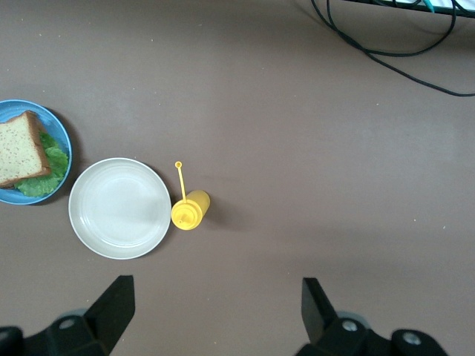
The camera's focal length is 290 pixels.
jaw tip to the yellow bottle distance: 27.3cm
